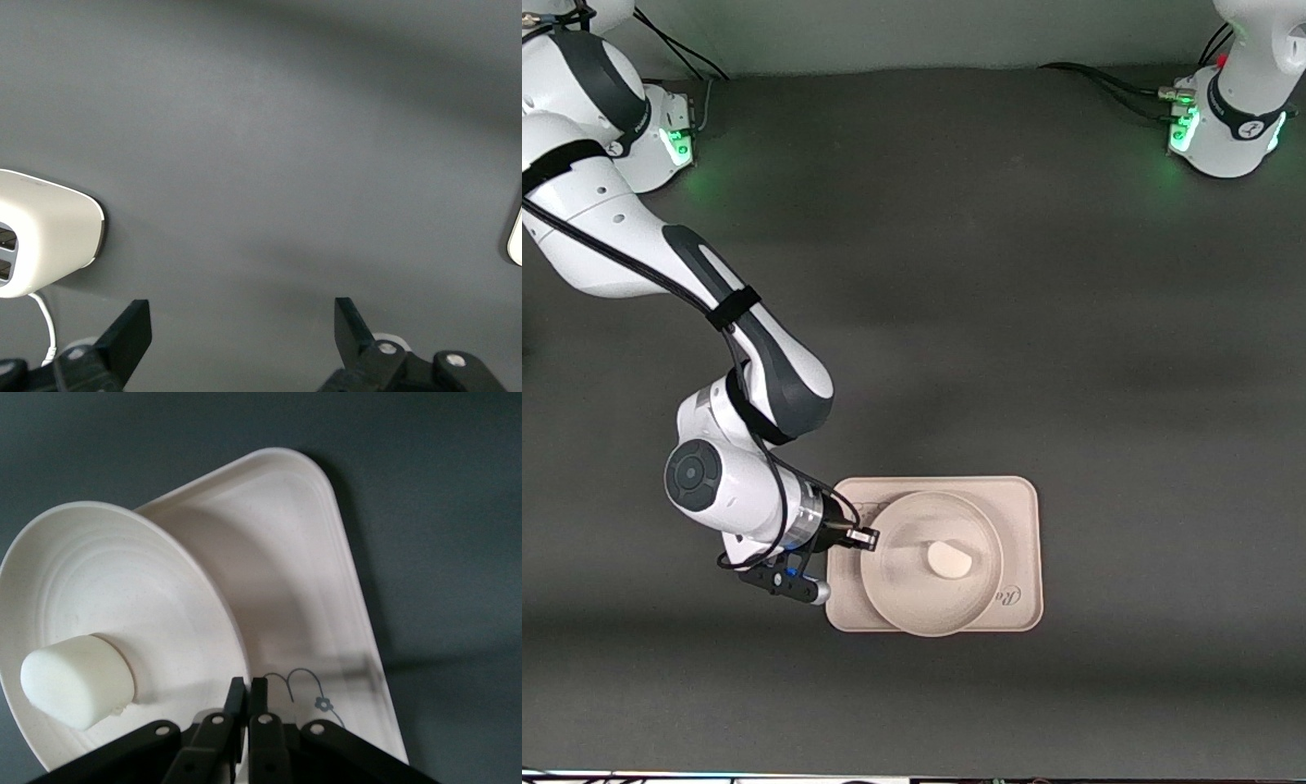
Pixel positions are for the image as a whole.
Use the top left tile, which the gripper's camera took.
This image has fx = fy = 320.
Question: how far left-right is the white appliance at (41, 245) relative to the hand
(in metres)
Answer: 0.279 m left

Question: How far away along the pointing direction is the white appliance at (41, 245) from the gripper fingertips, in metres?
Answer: 0.241 m

